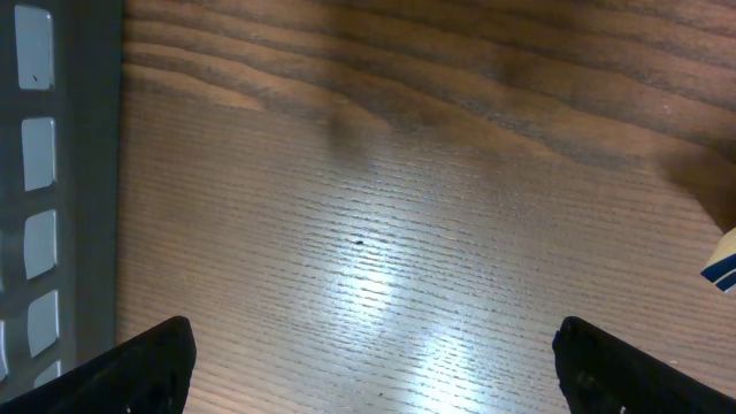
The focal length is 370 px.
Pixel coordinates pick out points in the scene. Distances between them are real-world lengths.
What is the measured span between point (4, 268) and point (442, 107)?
18.9 cm

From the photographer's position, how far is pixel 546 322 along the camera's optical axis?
176 millimetres

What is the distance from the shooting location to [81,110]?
16.4 cm

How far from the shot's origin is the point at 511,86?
6.08 inches

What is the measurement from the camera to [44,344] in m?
0.172

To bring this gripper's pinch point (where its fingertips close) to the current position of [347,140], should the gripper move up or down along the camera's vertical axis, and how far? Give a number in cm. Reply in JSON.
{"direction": "up", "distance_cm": 6.4}

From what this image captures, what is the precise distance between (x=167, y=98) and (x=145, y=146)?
0.091 ft

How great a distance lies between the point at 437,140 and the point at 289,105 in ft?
0.226

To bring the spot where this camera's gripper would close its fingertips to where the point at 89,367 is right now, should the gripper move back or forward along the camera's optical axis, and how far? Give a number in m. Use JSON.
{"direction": "back", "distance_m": 0.025}

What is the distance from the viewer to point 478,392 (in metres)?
0.190

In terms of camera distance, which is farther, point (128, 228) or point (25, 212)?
point (128, 228)

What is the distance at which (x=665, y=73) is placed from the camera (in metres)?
0.145

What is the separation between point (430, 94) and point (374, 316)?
0.361ft

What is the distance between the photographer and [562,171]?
159mm

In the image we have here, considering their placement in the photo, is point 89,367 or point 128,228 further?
point 128,228

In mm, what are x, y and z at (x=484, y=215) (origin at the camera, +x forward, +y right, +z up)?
(169, 52, -3)

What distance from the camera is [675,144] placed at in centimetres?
15.0

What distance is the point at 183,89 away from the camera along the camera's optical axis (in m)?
0.176

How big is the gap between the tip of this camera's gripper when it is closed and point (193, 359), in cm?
4.7

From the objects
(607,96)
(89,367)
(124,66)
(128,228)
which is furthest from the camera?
(128,228)

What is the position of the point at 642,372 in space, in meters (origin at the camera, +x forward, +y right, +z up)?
(0.067, 0.049, -0.030)

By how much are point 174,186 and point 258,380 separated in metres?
0.116

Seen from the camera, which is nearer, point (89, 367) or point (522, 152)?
point (89, 367)

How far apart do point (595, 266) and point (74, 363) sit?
261 millimetres

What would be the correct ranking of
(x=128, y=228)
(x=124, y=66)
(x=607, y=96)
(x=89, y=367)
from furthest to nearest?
1. (x=128, y=228)
2. (x=124, y=66)
3. (x=607, y=96)
4. (x=89, y=367)

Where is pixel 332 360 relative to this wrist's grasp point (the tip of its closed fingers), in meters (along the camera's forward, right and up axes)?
(0.103, -0.019, -0.048)

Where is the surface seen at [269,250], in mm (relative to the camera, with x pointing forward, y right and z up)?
(189, -51, -21)
